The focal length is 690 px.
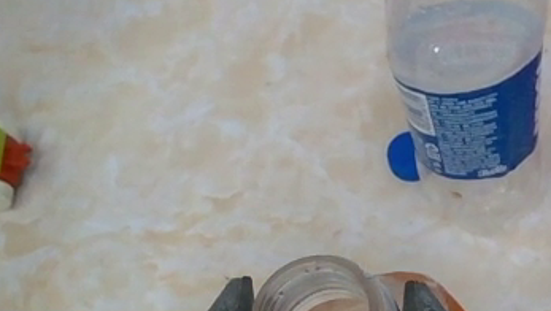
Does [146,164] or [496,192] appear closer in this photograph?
[496,192]

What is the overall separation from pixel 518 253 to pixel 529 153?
7.6 cm

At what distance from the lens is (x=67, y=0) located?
60.2cm

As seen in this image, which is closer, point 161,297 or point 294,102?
point 161,297

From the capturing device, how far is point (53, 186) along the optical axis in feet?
1.664

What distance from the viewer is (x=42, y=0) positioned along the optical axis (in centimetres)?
61.2

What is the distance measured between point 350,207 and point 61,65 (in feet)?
0.904

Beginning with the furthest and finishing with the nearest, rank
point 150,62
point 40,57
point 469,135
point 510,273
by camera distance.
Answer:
point 40,57 → point 150,62 → point 510,273 → point 469,135

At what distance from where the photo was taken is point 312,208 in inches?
16.97

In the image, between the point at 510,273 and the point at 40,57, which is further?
the point at 40,57

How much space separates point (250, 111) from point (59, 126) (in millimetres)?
151

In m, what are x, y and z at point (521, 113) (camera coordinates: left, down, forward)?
(-0.108, -0.018, 0.292)

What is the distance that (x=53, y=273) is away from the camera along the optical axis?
470 millimetres

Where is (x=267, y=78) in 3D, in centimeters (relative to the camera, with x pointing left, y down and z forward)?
(0.4, -5.4, 49.3)

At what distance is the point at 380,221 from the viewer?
0.412m

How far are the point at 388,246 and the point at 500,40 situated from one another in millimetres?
183

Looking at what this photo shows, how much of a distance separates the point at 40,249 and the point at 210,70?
172 millimetres

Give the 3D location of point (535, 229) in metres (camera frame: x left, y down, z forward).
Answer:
(-0.149, 0.042, 0.377)

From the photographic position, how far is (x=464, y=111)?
283mm

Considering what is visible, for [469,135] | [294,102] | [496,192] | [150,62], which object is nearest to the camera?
[469,135]

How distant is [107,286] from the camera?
45.1 centimetres

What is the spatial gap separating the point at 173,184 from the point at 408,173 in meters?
0.161

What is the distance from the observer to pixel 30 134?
1.770ft
